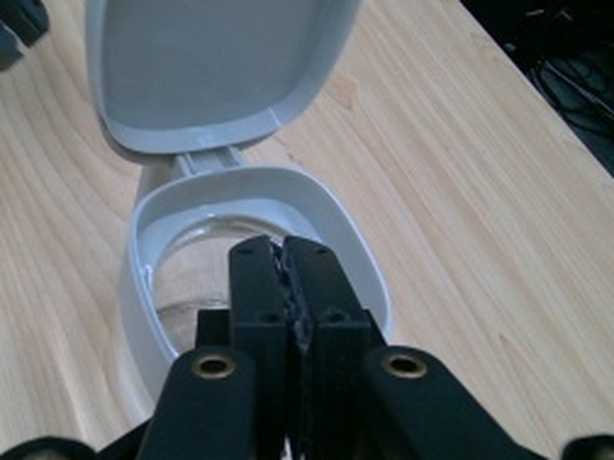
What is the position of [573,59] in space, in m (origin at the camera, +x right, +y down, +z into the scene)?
(0.902, -0.584, 1.969)

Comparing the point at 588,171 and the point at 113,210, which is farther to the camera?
the point at 588,171

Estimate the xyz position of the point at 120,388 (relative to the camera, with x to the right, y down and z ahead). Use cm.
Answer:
(-8.2, 7.0, 22.3)

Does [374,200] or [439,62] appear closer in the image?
[374,200]

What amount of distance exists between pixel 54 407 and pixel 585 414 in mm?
275

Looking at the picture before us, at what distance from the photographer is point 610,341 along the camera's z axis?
1.126ft

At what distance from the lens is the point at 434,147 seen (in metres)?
0.383

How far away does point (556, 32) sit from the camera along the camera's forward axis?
1.803 meters

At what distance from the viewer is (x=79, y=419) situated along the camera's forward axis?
21.0 cm

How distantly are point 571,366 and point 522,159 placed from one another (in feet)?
0.513

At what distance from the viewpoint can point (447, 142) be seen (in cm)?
39.1

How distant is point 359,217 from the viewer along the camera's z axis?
325mm

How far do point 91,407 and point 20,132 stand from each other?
15.5cm

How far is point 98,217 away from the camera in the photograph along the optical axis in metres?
0.262

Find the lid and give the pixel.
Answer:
(225, 45)

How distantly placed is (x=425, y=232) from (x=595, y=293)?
11.9cm

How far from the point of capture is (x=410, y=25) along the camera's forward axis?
0.455 m

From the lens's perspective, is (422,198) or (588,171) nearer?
(422,198)
